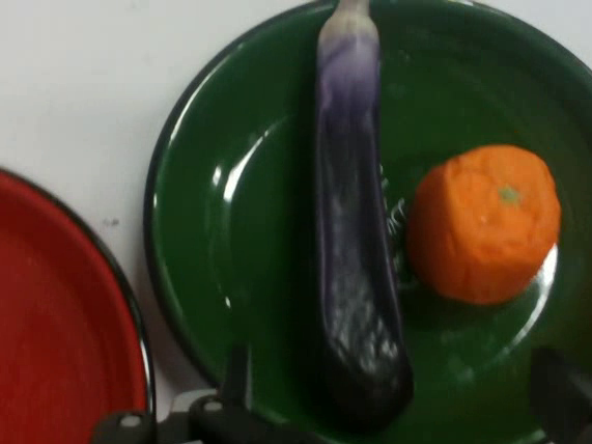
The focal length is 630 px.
I'm about to grab the orange. How wide is it? Give it in centimeters. Around 6.3 cm across.
Depth-wise, which is further back, the orange or the plate? Probably the plate.
Along the viewing direction, how far away is the eggplant? Give it in centimeters. It's about 25.6 cm away.
